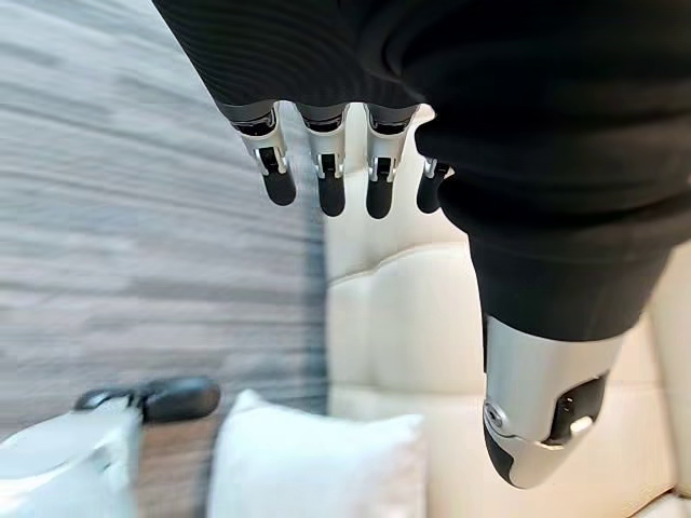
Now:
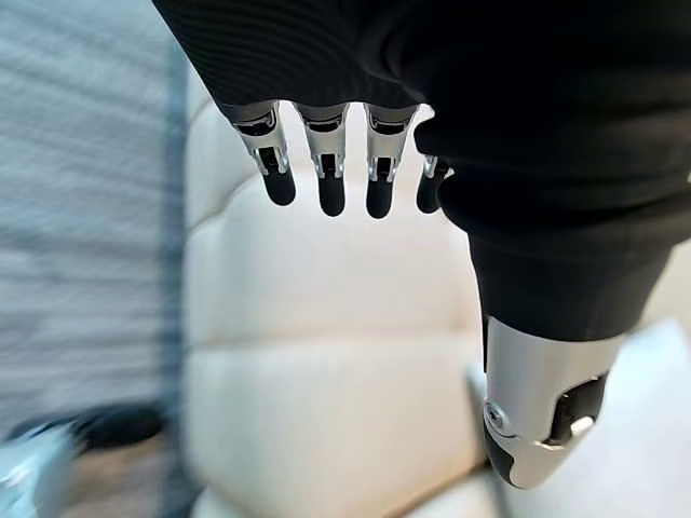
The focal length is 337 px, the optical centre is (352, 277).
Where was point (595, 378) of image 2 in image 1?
on the gripper
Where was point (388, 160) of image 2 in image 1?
on the gripper
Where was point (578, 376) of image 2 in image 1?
on the gripper
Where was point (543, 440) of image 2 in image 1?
on the gripper
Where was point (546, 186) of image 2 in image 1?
on the gripper
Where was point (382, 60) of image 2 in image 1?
on the gripper
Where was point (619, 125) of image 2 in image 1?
on the gripper
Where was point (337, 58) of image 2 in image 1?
on the gripper
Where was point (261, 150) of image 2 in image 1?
on the gripper
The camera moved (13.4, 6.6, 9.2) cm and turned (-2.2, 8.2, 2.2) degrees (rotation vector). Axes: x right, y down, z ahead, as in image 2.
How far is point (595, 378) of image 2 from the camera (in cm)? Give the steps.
Match in image 1: it moves with the camera, so can't triangulate
Depth: about 5.9 cm
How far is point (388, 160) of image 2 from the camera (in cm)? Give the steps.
Match in image 1: it moves with the camera, so can't triangulate
Depth: about 16.3 cm
